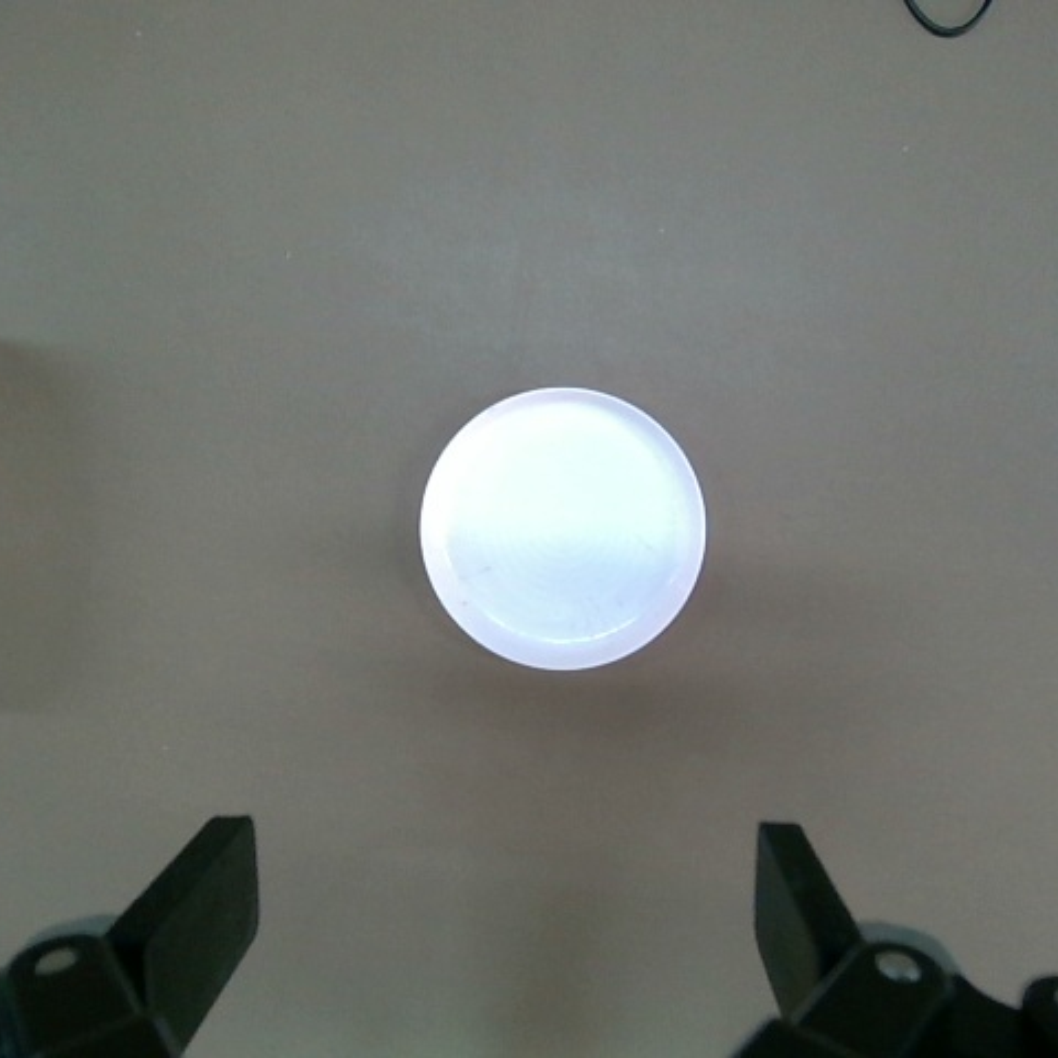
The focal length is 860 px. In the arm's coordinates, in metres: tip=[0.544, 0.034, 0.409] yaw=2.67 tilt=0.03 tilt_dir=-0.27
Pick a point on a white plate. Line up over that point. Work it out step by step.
White plate: at (558, 532)
Where the gripper would land: (564, 549)
Error right in the picture ≈ -0.004 m
Error up in the picture ≈ 0.012 m
Picture right, in the arm's axes = (cos(yaw), sin(yaw)) = (cos(2.67), sin(2.67)) = (-0.891, 0.454)
Picture up, in the arm's axes = (-sin(yaw), cos(yaw)) = (-0.454, -0.891)
Move = error right × picture right + error up × picture up = -0.004 × (-0.891, 0.454) + 0.012 × (-0.454, -0.891) = (-0.002, -0.013) m
Goal = tip + move = (0.544, 0.034) + (-0.002, -0.013) = (0.542, 0.021) m
Distance to move = √((-0.002)² + (-0.013)²) = 0.013 m
Lined up before moving (within 0.02 m)? 0.013 < 0.02, so yes
